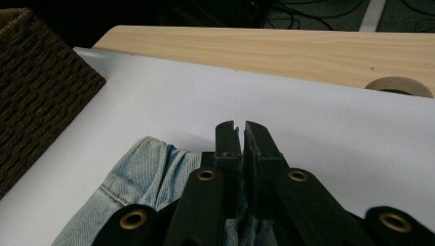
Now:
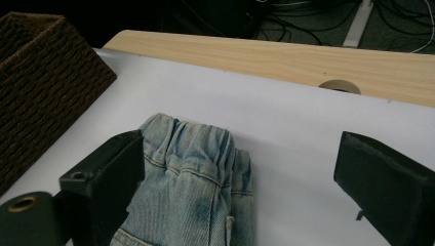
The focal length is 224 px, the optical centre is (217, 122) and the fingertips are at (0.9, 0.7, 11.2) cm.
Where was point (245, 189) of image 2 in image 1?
out of view
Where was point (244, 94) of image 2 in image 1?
[265, 101]
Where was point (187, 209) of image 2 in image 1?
out of view
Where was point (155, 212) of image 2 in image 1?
out of view
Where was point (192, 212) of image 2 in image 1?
out of view
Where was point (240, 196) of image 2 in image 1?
out of view
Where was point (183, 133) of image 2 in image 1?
[181, 169]
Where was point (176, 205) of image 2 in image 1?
out of view
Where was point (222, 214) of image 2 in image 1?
out of view
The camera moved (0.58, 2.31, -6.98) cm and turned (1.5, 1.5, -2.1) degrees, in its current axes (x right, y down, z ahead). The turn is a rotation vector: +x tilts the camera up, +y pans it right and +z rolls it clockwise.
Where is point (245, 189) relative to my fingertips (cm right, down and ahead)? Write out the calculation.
Match in image 1: out of view, so can't triangulate
Estimated depth ≈ 19.7 cm
Right of the camera = (x − centre x) × depth ÷ focal length = (245 − 217) × 19.7 ÷ 224 = 2.5 cm
Down from the camera = (y − centre y) × depth ÷ focal length = (189 − 122) × 19.7 ÷ 224 = 5.9 cm
From the fingertips = (right, down, depth) − fingertips = (2.5, 5.9, 19.7) − (0.9, 0.7, 11.2) = (1.6, 5.2, 8.5) cm
Between the fingers? no
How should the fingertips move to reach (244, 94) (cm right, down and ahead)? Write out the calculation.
Match in image 1: (265, 101)
Lens distortion: small
Without the rotation = (265, 101) rotated by (-1.5, -1.5, 2.1) degrees = (259, 109)
Parallax in x = 259 − 244 = 15 px
Pixels from centre = 259 − 217 = 42 px
Depth = (focal length × move right − pixels from centre × move ahead) ÷ parallax = (224 × 0.58 − 42 × (-6.98)) ÷ 15 = (129.92 − (-293.16)) ÷ 15 = 423.08 ÷ 15 = 28.2 cm
Right of the camera = (x − centre x) × depth ÷ focal length = (244 − 217) × 28.2 ÷ 224 = 3.4 cm
Down from the camera = (y − centre y) × depth ÷ focal length = (94 − 122) × 28.2 ÷ 224 = -3.5 cm
From the fingertips = (right, down, depth) − fingertips = (3.4, -3.5, 28.2) − (0.9, 0.7, 11.2) = (2.5, -4.2, 17.0) cm
Between the fingers? no
